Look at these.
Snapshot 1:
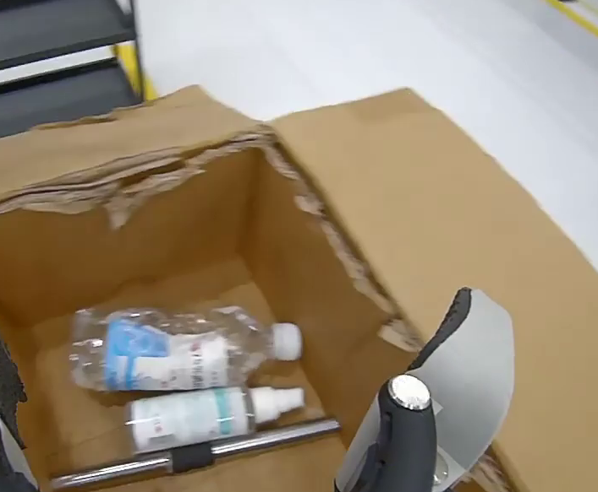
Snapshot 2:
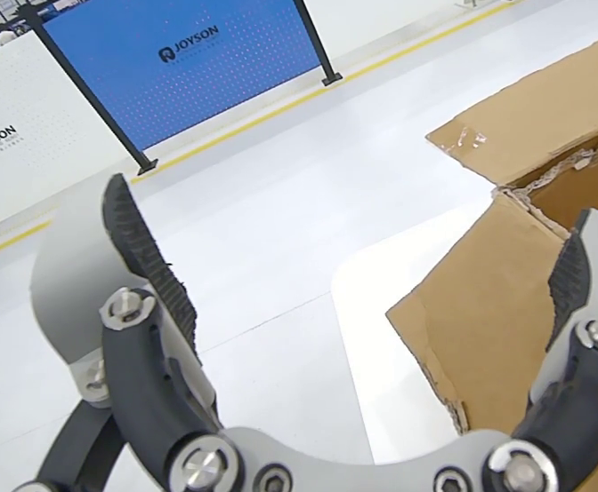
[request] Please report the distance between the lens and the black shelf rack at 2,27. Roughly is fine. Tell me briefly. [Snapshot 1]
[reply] 1117 millimetres, roughly.
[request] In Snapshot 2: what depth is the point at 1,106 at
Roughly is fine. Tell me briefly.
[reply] Looks like 2755 millimetres.
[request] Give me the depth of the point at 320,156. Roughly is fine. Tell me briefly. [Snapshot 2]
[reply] Roughly 2117 millimetres.
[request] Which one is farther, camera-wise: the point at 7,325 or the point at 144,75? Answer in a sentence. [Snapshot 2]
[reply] My answer is the point at 144,75.
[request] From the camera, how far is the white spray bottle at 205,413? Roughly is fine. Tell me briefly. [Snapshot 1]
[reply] Depth: 281 millimetres.
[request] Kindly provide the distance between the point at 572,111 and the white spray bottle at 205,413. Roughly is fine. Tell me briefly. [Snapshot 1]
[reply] 2128 millimetres
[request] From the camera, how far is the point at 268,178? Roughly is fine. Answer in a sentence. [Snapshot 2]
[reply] The camera is 2182 millimetres from the point at 268,178.
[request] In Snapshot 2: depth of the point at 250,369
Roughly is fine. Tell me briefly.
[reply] Estimated at 1415 millimetres.
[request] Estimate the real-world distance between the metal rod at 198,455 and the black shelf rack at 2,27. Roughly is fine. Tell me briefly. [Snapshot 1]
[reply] 1436 millimetres or so.
